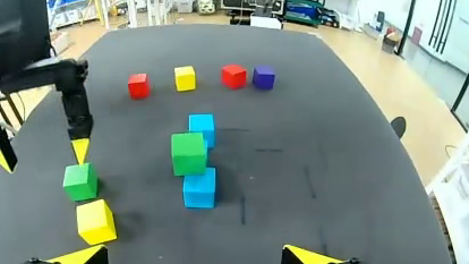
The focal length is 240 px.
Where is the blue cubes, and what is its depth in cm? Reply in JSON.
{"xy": [199, 187], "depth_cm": 22.5}
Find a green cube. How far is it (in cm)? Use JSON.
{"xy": [79, 180], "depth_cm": 23.1}
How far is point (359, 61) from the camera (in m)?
2.441
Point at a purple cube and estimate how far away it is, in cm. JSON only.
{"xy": [264, 76], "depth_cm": 37.3}
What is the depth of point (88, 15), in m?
3.540
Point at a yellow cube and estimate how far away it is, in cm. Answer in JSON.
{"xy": [96, 221], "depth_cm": 19.9}
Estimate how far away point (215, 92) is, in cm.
38.4
